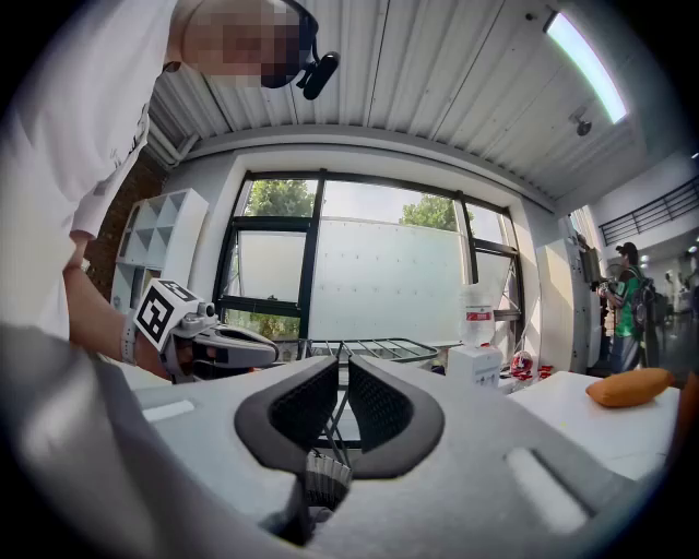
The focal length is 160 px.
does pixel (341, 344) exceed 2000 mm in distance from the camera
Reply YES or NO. NO.
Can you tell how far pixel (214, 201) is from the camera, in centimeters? Close to 124.9 cm.
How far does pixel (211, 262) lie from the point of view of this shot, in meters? That's 1.300 m.
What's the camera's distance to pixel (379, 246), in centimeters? I'd say 159.4 cm.
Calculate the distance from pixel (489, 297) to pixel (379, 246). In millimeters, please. Straight line: 1041 mm.
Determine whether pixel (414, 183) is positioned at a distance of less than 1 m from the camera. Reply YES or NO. NO.
